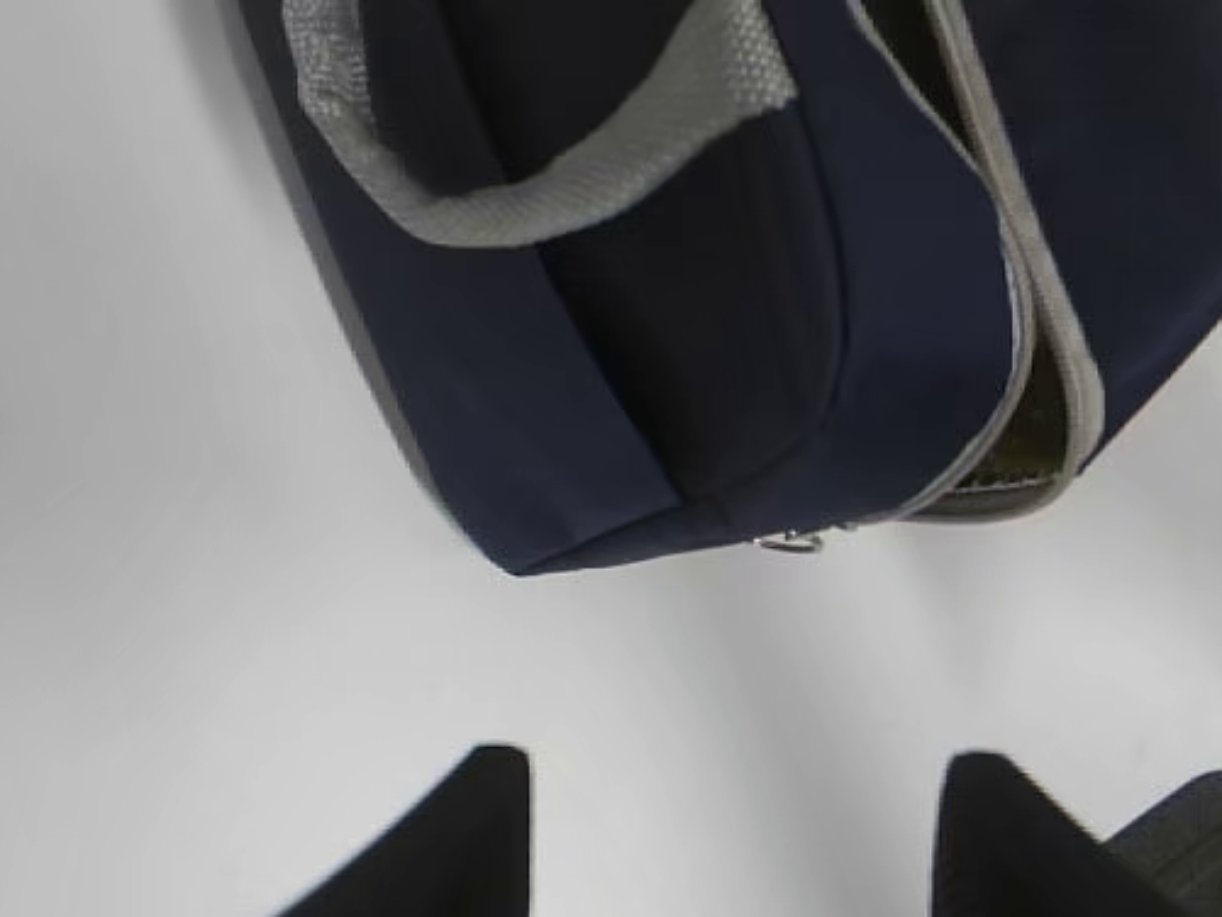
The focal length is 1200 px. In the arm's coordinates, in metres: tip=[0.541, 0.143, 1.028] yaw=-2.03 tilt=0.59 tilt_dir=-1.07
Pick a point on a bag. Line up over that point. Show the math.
Bag: at (676, 320)
Where the gripper would land: (422, 726)
Offset right in the image ≈ 0.023 m
Offset up in the image ≈ 0.084 m
Image right, in the arm's axes = (cos(yaw), sin(yaw)) = (cos(-2.03), sin(-2.03)) = (-0.443, -0.896)
Image up, in the arm's axes = (-sin(yaw), cos(yaw)) = (0.896, -0.443)
Move = offset right · image right + offset up · image up = 0.023 · (-0.443, -0.896) + 0.084 · (0.896, -0.443) = (0.065, -0.058) m
New position = tip + move = (0.541, 0.143) + (0.065, -0.058) = (0.606, 0.085) m
Length of the move = √(0.065² + (-0.058)²) = 0.087 m
Lined up to begin with (within 0.02 m)? 0.087 ≥ 0.02, so no
